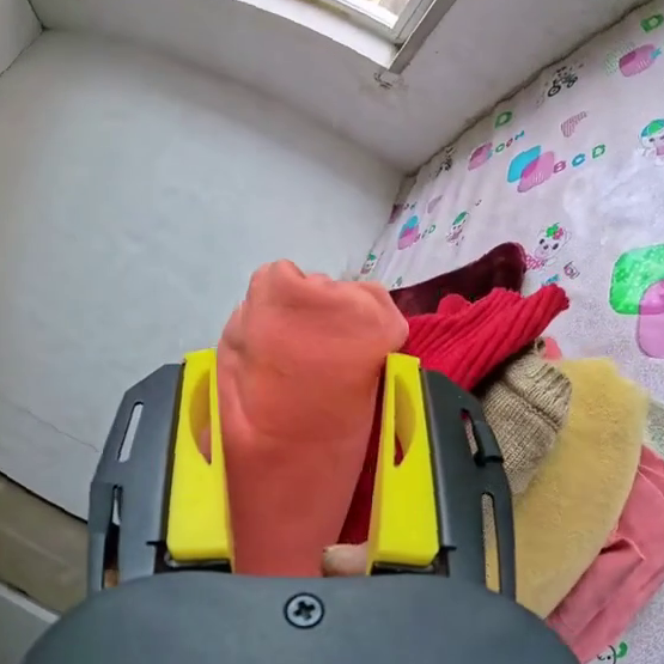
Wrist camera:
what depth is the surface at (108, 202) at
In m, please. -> Around 1.527 m.
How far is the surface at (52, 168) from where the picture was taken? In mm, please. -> Around 1361 mm.
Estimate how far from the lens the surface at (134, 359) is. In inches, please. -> Around 65.1 in.
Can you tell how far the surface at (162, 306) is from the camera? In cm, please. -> Around 169.8 cm.
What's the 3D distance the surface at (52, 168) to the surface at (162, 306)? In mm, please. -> Around 1091 mm.
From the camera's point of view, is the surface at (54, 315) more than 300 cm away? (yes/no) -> No.
